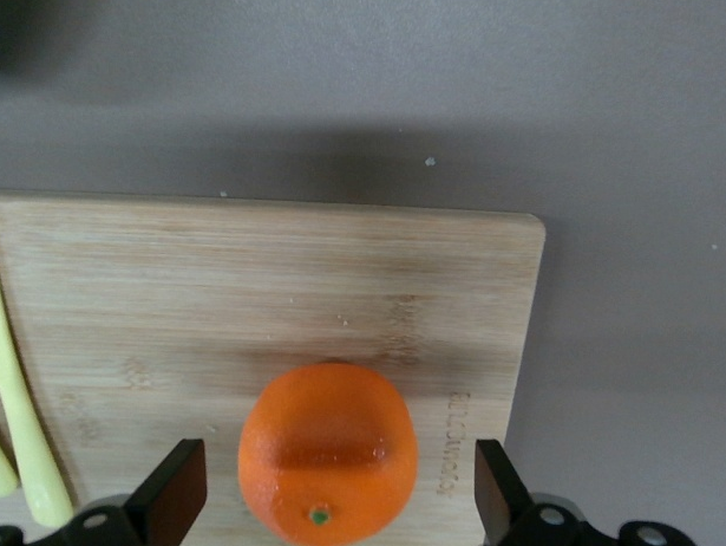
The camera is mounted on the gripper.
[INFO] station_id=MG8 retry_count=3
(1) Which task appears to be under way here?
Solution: Picking up or placing an orange
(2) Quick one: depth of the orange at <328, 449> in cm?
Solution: 16.7
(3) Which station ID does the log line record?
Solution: The station ID recorded is MG8.
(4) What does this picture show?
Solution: An orange sits on a light wooden board between the two dark jaws of a gripper, with pale green objects at the left edge.
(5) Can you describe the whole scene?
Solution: A light wooden board lies on a plain grey surface, with a round orange fruit resting on it near the bottom of the view. Two dark gripper jaws reach in on either side of the fruit. Pale yellow-green, smooth objects are partly visible at the left edge.
